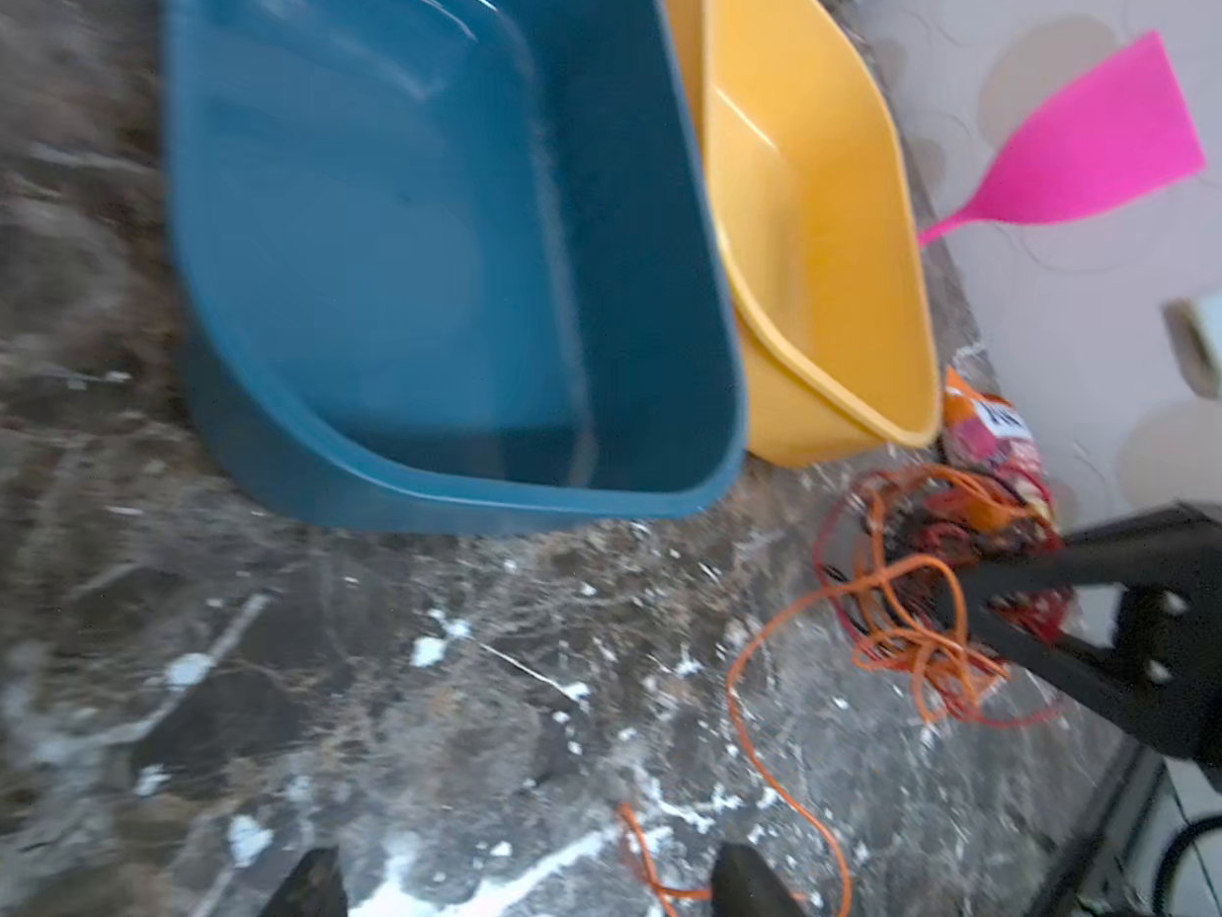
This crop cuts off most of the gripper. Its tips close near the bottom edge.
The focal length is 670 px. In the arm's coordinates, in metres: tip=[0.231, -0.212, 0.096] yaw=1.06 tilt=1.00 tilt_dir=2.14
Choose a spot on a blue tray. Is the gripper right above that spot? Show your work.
Blue tray: at (459, 355)
Going straight down, the gripper lands at: (302, 850)
Gap right in the image ≈ 0.034 m
Gap up in the image ≈ 0.140 m
Image right, in the arm's axes = (cos(yaw), sin(yaw)) = (cos(1.06), sin(1.06)) = (0.489, 0.872)
Image up, in the arm's axes = (-sin(yaw), cos(yaw)) = (-0.872, 0.489)
Move = gap right × image right + gap up × image up = 0.034 × (0.489, 0.872) + 0.140 × (-0.872, 0.489) = (-0.105, 0.098) m
New position = tip + move = (0.231, -0.212) + (-0.105, 0.098) = (0.126, -0.114) m
Distance to move = √((-0.105)² + 0.098²) = 0.144 m
Lined up (within 0.02 m)? 0.144 ≥ 0.02, so no
